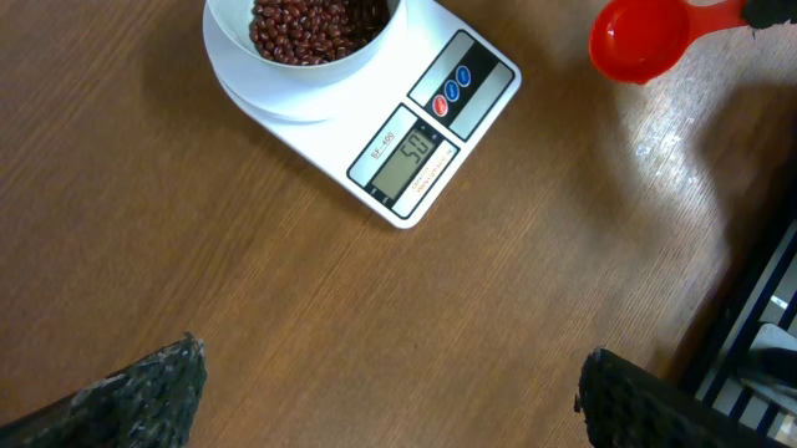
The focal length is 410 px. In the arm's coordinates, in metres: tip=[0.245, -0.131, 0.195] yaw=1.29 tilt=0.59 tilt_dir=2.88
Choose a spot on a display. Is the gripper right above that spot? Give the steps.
Display: at (400, 168)
Going straight down, the gripper lands at: (402, 307)
Gap right in the picture ≈ -0.002 m
Gap up in the picture ≈ 0.099 m
Picture right, in the arm's axes = (cos(yaw), sin(yaw)) = (cos(1.29), sin(1.29)) = (0.277, 0.961)
Picture up, in the arm's axes = (-sin(yaw), cos(yaw)) = (-0.961, 0.277)
Move = gap right * picture right + gap up * picture up = -0.002 * (0.277, 0.961) + 0.099 * (-0.961, 0.277) = (-0.096, 0.026) m
Target = tip + move = (0.245, -0.131) + (-0.096, 0.026) = (0.149, -0.105) m
Length of the move = sqrt((-0.096)^2 + 0.026^2) = 0.099 m
Lined up (within 0.02 m)? 0.099 >= 0.02, so no
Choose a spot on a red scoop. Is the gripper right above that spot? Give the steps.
Red scoop: at (645, 30)
Going straight down, the gripper lands at: (402, 307)
Gap right in the picture ≈ 0.160 m
Gap up in the picture ≈ 0.185 m
Picture right, in the arm's axes = (cos(yaw), sin(yaw)) = (cos(1.29), sin(1.29)) = (0.277, 0.961)
Picture up, in the arm's axes = (-sin(yaw), cos(yaw)) = (-0.961, 0.277)
Move = gap right * picture right + gap up * picture up = 0.160 * (0.277, 0.961) + 0.185 * (-0.961, 0.277) = (-0.133, 0.205) m
Target = tip + move = (0.245, -0.131) + (-0.133, 0.205) = (0.112, 0.074) m
Length of the move = sqrt((-0.133)^2 + 0.205^2) = 0.244 m
Lined up (within 0.02 m)? 0.244 >= 0.02, so no
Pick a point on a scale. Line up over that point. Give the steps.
Scale: at (386, 126)
Going straight down, the gripper lands at: (402, 307)
Gap right in the picture ≈ -0.012 m
Gap up in the picture ≈ 0.130 m
Picture right, in the arm's axes = (cos(yaw), sin(yaw)) = (cos(1.29), sin(1.29)) = (0.277, 0.961)
Picture up, in the arm's axes = (-sin(yaw), cos(yaw)) = (-0.961, 0.277)
Move = gap right * picture right + gap up * picture up = -0.012 * (0.277, 0.961) + 0.130 * (-0.961, 0.277) = (-0.128, 0.024) m
Target = tip + move = (0.245, -0.131) + (-0.128, 0.024) = (0.117, -0.107) m
Length of the move = sqrt((-0.128)^2 + 0.024^2) = 0.130 m
Lined up before the move (within 0.02 m)? 0.130 >= 0.02, so no
